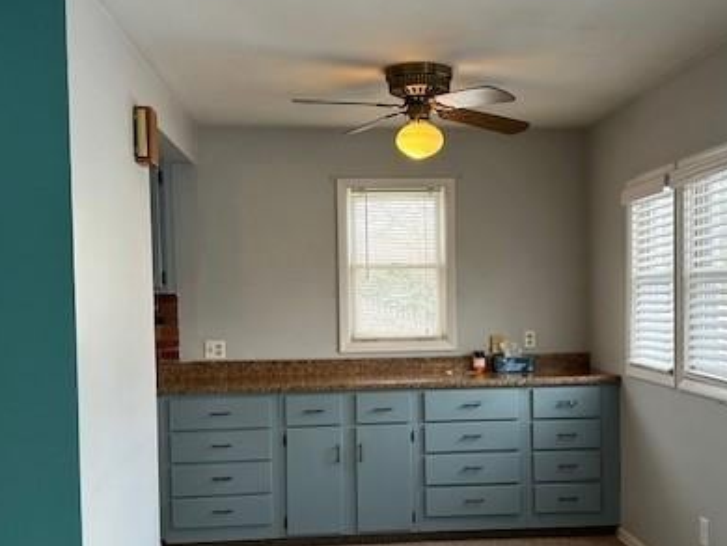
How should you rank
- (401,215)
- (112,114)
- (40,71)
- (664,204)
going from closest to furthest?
(40,71)
(112,114)
(664,204)
(401,215)

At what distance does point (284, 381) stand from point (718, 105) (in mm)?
2860

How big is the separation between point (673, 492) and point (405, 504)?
4.88ft

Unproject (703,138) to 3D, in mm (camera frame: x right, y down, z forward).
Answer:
(1477, -580, 3557)

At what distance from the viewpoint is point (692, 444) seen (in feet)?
11.9

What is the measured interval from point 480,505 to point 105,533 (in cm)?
243

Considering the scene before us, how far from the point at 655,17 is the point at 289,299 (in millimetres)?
2774

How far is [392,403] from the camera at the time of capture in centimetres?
461

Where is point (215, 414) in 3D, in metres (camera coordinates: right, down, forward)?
(-0.82, 0.79, 4.57)

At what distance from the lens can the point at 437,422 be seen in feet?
15.1

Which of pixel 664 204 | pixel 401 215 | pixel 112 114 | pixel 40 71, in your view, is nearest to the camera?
pixel 40 71

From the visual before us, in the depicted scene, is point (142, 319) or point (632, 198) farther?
point (632, 198)

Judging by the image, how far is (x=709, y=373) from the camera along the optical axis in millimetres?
3495

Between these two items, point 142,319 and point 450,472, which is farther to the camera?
point 450,472

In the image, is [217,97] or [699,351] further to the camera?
[217,97]

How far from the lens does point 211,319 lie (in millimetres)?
5071

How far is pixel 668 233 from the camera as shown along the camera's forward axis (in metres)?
3.97

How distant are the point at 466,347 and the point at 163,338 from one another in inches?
73.4

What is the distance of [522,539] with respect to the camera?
4597 millimetres

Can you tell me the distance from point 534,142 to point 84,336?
134 inches

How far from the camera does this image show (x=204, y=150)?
5.10 metres

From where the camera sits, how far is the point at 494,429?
182 inches

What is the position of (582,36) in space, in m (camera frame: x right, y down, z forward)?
(0.88, -0.94, 3.32)
